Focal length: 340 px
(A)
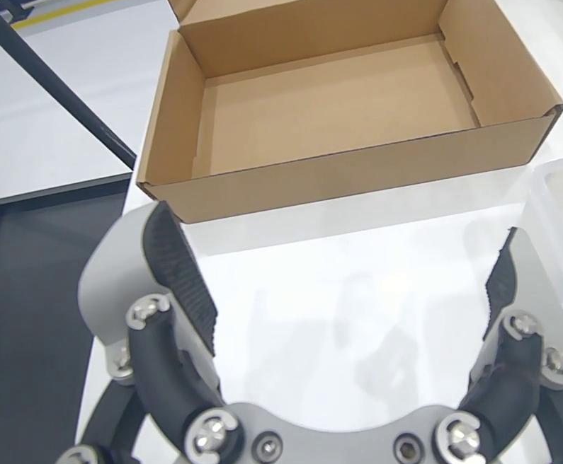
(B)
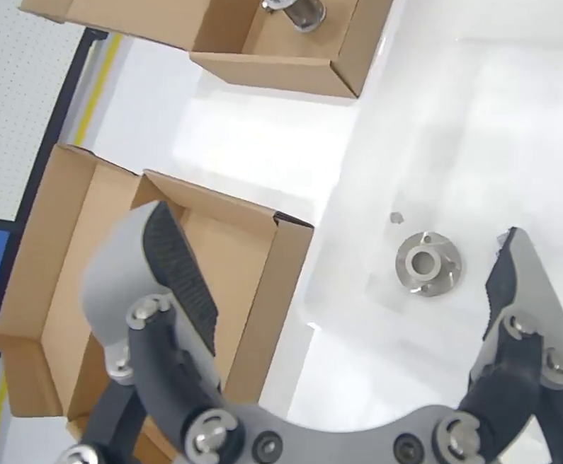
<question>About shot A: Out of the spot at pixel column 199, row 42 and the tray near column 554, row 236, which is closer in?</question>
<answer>The tray near column 554, row 236 is closest.</answer>
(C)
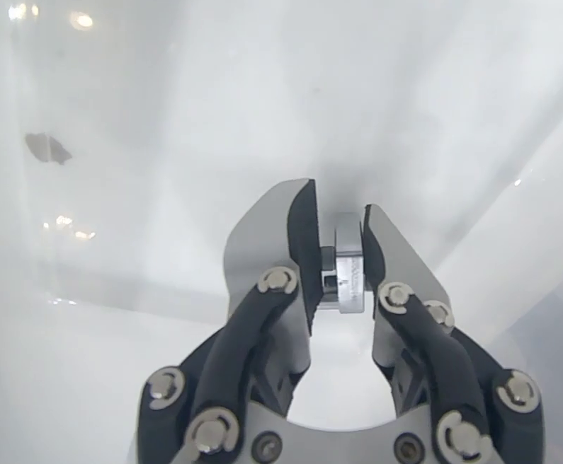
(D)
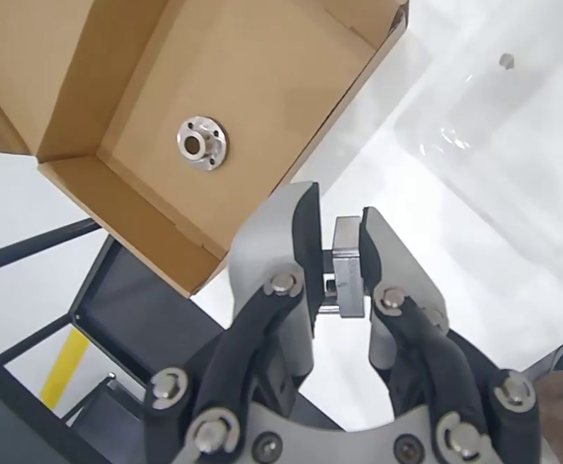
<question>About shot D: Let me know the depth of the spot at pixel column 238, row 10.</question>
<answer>I'd say 12.2 in.</answer>
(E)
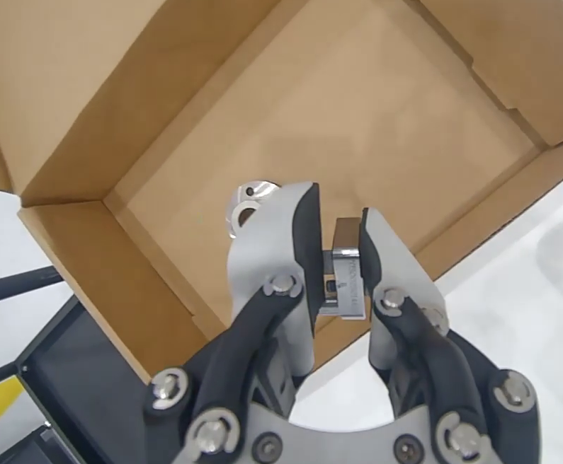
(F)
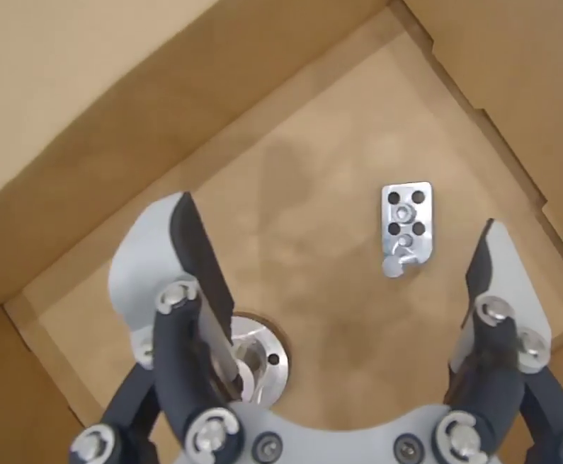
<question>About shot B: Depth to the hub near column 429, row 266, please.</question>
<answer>It's 11.0 in away.</answer>
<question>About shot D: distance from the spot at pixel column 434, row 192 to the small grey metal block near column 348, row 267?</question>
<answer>Somewhere around 9.1 in.</answer>
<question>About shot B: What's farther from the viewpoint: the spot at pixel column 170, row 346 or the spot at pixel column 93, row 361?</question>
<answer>the spot at pixel column 93, row 361</answer>
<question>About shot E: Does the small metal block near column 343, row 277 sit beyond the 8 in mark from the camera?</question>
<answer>Nope.</answer>
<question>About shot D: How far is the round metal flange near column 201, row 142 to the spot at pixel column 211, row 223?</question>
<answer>Best guess: 3.5 in.</answer>
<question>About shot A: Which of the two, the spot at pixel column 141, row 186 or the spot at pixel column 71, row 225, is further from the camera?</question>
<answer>The spot at pixel column 71, row 225, by depth.</answer>
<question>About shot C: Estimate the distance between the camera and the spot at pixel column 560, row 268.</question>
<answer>About 6.4 in from the camera.</answer>
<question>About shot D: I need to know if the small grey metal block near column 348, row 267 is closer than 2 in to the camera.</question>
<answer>Nope.</answer>
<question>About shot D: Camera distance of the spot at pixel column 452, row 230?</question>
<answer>Approximately 12.4 in.</answer>
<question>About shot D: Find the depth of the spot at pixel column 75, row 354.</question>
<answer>43.9 in or so.</answer>
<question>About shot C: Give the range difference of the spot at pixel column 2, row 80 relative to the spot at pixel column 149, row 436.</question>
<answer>The gap is 2.1 in.</answer>
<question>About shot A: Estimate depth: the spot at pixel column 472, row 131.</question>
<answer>About 9.1 in from the camera.</answer>
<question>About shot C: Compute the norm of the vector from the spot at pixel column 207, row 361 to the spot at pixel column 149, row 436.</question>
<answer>It's about 0.7 in.</answer>
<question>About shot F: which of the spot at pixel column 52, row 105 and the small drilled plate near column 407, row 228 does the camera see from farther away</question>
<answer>The small drilled plate near column 407, row 228 lies farther out.</answer>
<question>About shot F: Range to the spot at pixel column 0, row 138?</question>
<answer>I'd estimate 5.6 in.</answer>
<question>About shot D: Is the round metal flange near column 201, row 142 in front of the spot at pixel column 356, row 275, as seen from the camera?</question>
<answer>Nope.</answer>
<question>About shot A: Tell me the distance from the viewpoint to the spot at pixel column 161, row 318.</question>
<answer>I'd say 3.3 in.</answer>
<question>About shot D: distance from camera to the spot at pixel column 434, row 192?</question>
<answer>12.2 in or so.</answer>
